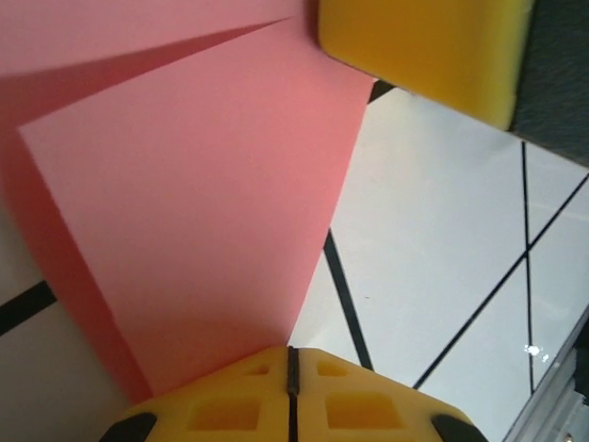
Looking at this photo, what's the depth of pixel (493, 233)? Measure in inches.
6.2 inches

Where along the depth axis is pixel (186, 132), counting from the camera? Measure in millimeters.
71 millimeters

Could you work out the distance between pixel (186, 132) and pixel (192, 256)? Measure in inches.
0.9 inches

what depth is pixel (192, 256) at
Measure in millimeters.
77 millimeters

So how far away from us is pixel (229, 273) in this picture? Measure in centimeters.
8.3 centimeters

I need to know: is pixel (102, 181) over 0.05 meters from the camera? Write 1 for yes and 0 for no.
1

